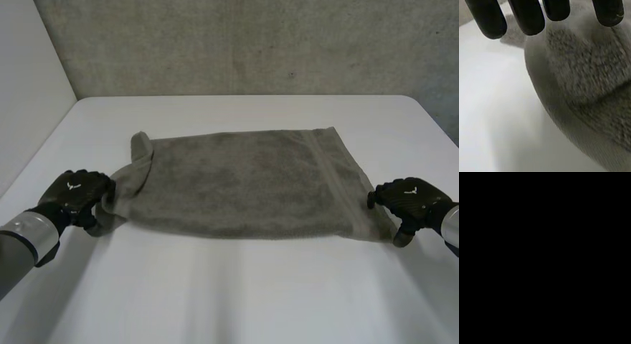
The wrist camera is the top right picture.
What distance separates the surface at (x=487, y=128) from the surface at (x=493, y=89), in mm?

63 millimetres

Which is the far one, the surface at (x=507, y=137) or the surface at (x=464, y=92)?

the surface at (x=464, y=92)

Kindly provide the distance between the surface at (x=507, y=137) and the surface at (x=474, y=77). Give it in mm.

146 millimetres

Is the surface at (x=493, y=89) less than 440 millimetres out from the lens?

yes

Looking at this photo, would you say the surface at (x=504, y=109) is nearer to the camera than the surface at (x=474, y=77)?

yes

Tell me the distance from the viewpoint to the surface at (x=487, y=128). Give it in mm.

257 millimetres

